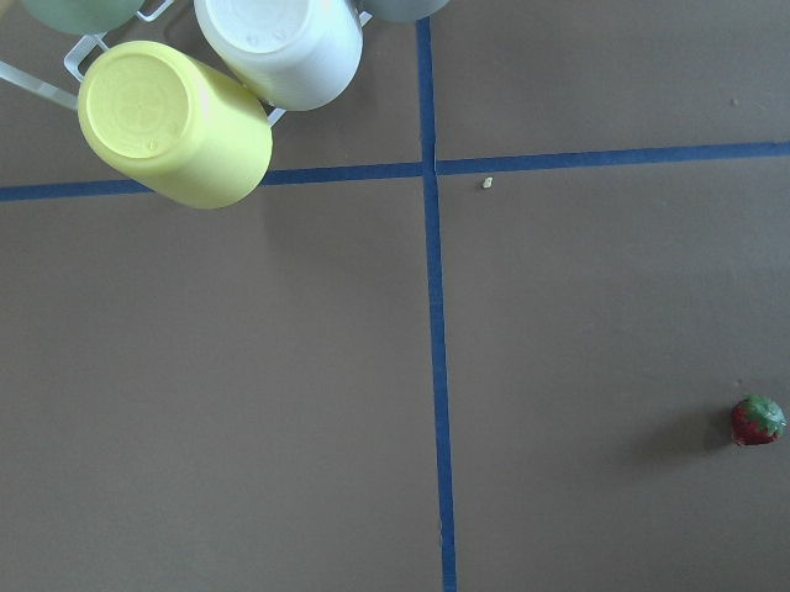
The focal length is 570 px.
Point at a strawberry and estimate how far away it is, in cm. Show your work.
Location: (758, 418)
Edges: (758, 396), (758, 444)
Span in pixels = 444 - 396 = 48 px
Actual span ≈ 3.1 cm
Distance from the camera = focal length × actual span / span in pixels = 570 × 3.1 / 48 = 36.8 cm
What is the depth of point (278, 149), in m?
0.396
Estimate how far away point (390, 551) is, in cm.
41.3
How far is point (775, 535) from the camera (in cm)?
40.3
